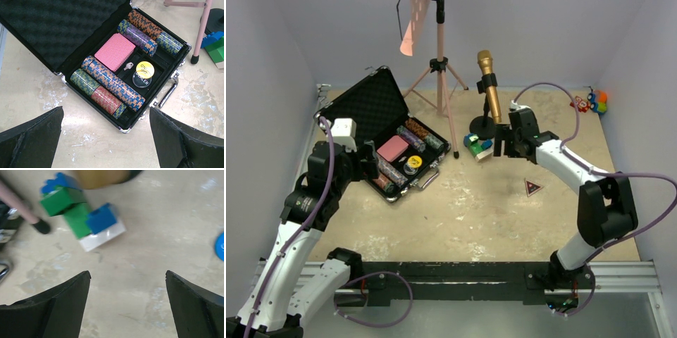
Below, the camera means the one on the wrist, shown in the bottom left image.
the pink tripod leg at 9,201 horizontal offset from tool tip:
Left 0.141 metres
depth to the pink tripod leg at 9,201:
0.180 metres
